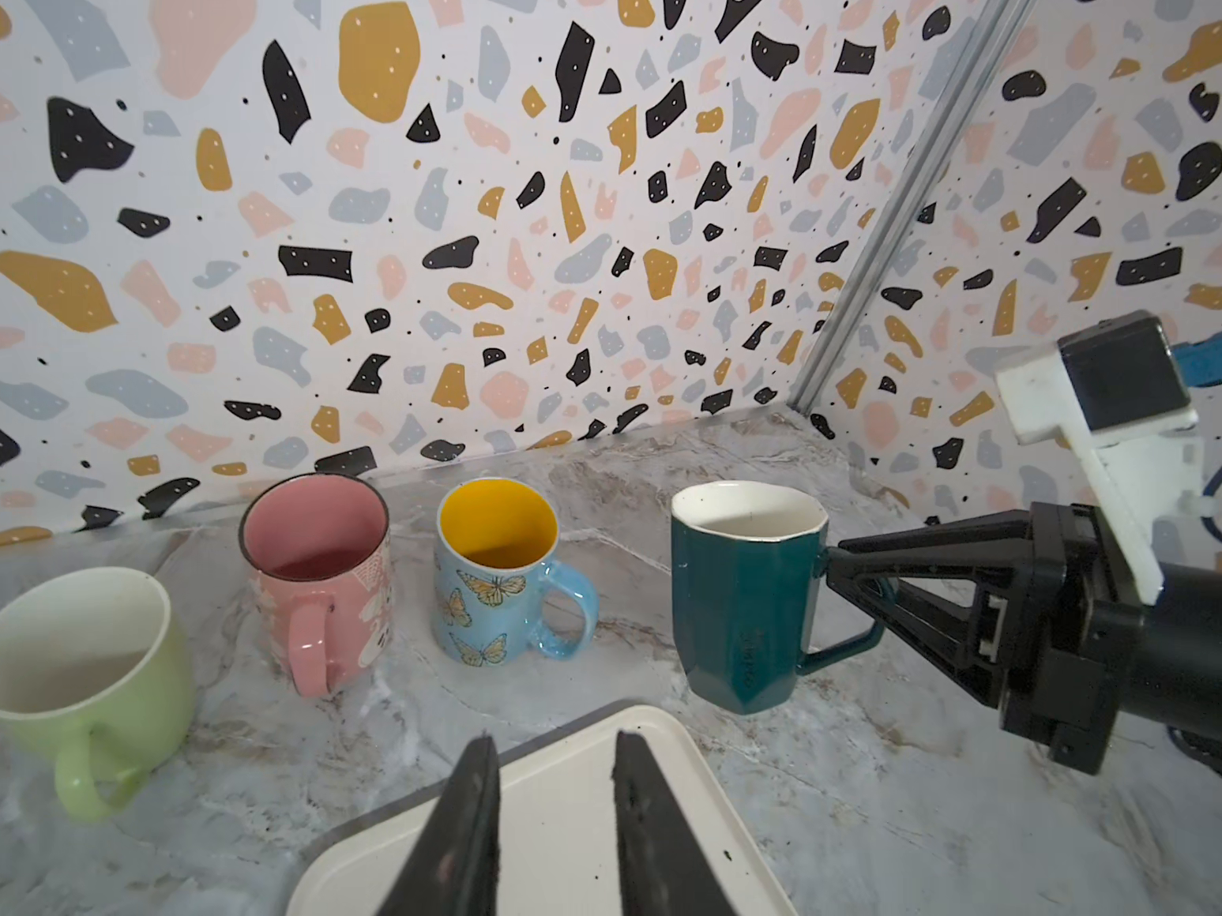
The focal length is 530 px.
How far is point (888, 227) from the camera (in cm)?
68.1
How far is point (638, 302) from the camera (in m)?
0.591
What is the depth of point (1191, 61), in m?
0.477
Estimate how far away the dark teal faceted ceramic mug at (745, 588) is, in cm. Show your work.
Actual size ≈ 9.1 cm
Edge pixels: (674, 624), (825, 550)
Apparent size = √((825 − 674)² + (624 − 550)²) = 168 px
Depth = focal length × actual size ÷ apparent size = 530 × 9.1 ÷ 168 = 28.7 cm
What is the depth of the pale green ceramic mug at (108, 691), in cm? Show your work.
Actual size ≈ 11.7 cm
Edge pixels: (22, 593), (168, 758)
Apparent size = √((168 − 22)² + (758 − 593)²) = 220 px
Depth = focal length × actual size ÷ apparent size = 530 × 11.7 ÷ 220 = 28.2 cm
